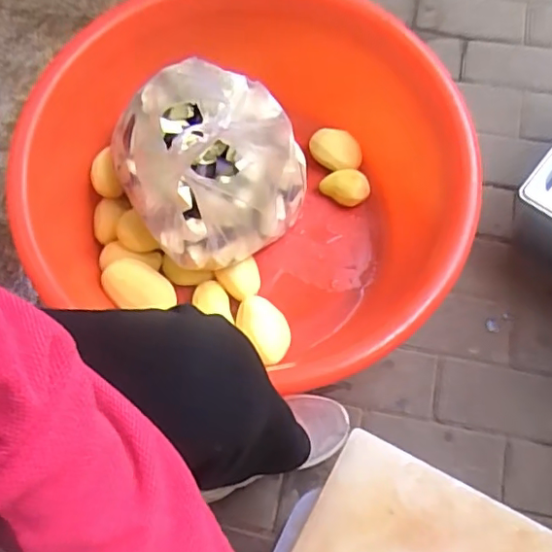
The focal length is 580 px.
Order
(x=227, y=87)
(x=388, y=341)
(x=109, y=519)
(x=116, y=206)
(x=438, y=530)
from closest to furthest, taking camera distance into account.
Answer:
(x=109, y=519)
(x=438, y=530)
(x=388, y=341)
(x=227, y=87)
(x=116, y=206)

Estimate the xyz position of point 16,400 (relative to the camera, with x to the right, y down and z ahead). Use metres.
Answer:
(-0.126, 0.060, 0.269)

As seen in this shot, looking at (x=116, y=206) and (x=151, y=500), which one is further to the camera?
(x=116, y=206)

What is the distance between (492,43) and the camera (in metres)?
1.100

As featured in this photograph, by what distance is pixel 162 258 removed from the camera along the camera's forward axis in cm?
84.1

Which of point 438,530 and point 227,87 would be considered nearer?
point 438,530

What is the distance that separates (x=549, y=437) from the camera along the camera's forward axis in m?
0.811

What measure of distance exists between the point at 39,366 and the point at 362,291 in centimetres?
65.2

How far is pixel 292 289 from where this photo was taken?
916 mm

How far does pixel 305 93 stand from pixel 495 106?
338 mm

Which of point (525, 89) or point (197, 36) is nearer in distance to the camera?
point (197, 36)

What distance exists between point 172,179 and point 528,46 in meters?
0.756

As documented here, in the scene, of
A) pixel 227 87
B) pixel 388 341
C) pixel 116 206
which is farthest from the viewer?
pixel 116 206

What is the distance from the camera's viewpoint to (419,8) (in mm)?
1123

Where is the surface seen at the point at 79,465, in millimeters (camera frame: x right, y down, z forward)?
(-106, 102, 299)

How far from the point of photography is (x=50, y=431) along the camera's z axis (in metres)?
0.296

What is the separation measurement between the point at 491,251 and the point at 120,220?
22.25 inches

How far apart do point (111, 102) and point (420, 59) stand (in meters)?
0.433

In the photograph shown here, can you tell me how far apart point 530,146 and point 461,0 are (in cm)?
31.5

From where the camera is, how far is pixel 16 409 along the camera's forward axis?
27.1 cm

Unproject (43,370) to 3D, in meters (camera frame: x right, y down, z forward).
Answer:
(-0.123, 0.050, 0.295)

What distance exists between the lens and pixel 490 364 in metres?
0.857

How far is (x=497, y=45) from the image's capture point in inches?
43.38
